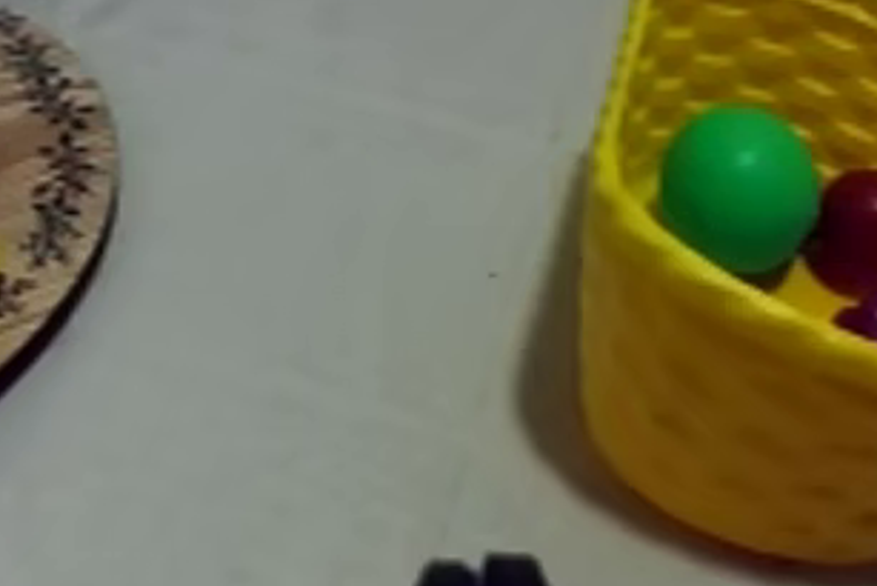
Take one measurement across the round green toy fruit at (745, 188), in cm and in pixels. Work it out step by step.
Real span ≈ 6.0 cm
Edge pixels: (671, 142), (809, 228)
Span in the image = √((809 − 671)² + (228 − 142)²) = 163 px
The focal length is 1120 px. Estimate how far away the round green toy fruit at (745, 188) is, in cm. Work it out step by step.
Distance from the camera = focal length × real span / span in the image = 1120 × 6.0 / 163 = 41.2 cm
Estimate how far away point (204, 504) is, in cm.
30.6
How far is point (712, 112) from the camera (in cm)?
41.1
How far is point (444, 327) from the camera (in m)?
0.378
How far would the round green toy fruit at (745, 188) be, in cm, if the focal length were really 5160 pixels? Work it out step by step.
Distance from the camera = focal length × real span / span in the image = 5160 × 6.0 / 163 = 189.9 cm
